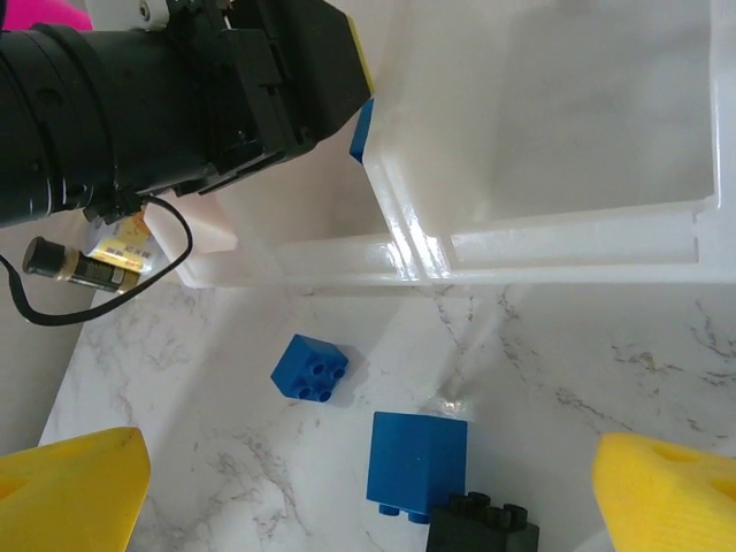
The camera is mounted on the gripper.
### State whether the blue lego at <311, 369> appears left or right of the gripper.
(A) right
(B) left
(B)

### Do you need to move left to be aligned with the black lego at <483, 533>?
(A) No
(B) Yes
(A)

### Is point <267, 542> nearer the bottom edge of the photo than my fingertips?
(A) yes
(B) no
(A)

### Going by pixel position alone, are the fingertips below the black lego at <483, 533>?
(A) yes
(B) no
(B)

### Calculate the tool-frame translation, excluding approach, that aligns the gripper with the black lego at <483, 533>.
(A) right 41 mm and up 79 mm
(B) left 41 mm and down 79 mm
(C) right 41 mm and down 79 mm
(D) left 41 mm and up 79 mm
(C)

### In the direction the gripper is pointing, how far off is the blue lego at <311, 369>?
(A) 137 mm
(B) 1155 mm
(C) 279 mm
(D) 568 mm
(A)

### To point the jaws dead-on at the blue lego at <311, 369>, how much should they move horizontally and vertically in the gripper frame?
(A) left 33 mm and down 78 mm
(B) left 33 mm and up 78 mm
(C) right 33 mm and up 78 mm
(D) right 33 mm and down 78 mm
(A)

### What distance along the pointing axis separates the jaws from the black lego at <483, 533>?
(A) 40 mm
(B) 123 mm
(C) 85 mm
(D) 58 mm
(A)

